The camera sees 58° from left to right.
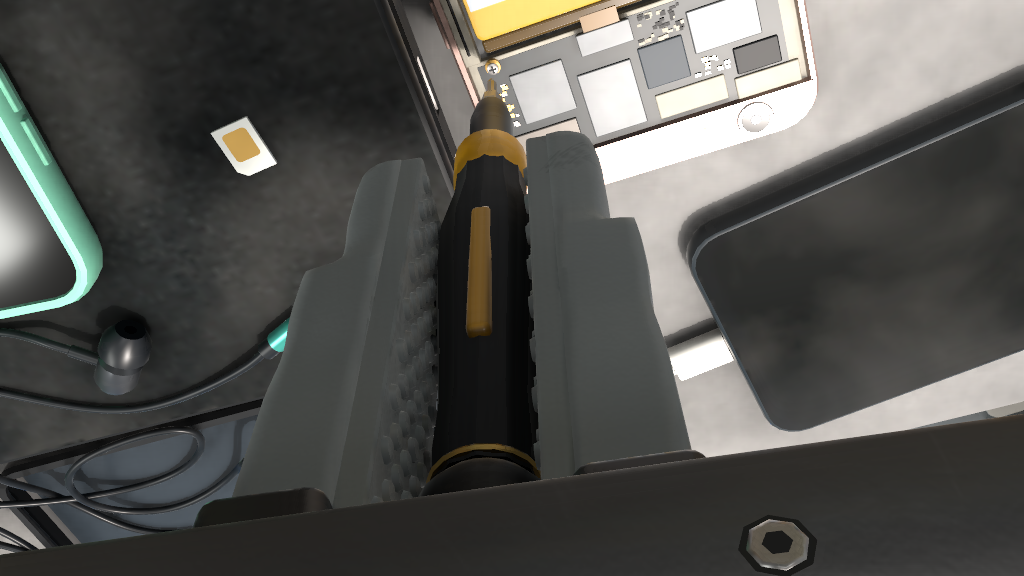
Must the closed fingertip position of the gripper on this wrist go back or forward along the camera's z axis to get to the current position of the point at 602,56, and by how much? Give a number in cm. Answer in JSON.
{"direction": "forward", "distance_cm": 5.4}

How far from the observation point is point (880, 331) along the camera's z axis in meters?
0.245

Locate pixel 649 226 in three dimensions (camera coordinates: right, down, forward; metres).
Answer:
(0.035, -0.016, 0.237)

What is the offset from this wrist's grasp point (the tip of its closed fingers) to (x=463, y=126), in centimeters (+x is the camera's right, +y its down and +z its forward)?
(-0.7, -2.4, 6.9)

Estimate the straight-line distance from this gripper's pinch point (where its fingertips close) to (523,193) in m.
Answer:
0.007

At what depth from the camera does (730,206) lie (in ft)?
0.766

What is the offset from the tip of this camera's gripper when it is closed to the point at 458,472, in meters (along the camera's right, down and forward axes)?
(-0.001, 0.034, -0.054)

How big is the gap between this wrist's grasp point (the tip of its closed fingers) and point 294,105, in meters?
0.064

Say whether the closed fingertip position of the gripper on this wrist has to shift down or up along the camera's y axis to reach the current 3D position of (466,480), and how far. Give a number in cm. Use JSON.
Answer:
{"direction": "down", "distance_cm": 3.5}

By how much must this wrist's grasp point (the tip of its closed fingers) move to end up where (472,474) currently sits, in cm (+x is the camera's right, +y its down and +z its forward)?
(0.0, 3.4, -5.5)

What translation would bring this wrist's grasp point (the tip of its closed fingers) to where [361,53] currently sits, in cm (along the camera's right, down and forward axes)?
(-2.7, -3.3, 3.7)

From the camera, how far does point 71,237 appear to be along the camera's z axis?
0.201 m

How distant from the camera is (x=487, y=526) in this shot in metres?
0.064

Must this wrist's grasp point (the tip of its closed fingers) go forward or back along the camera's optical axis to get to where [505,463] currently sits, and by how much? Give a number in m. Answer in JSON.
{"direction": "back", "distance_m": 0.053}

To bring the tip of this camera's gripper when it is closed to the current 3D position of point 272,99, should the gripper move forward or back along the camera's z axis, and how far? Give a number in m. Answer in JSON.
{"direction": "forward", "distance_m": 0.042}

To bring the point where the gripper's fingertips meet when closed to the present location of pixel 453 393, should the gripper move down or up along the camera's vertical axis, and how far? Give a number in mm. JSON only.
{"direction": "down", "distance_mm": 27}

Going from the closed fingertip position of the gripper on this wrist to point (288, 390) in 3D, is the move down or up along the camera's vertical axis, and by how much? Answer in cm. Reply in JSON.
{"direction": "down", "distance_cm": 2.6}
